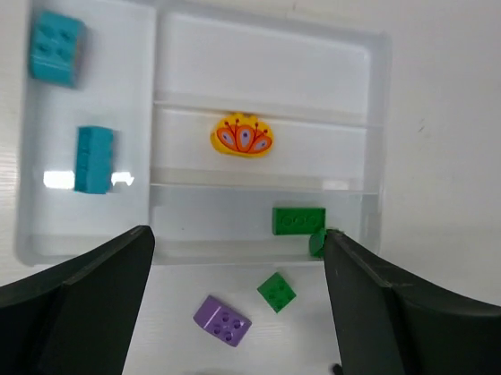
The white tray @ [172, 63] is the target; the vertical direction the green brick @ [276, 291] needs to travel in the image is up.
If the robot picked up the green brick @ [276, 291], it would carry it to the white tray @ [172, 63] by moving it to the left in the frame.
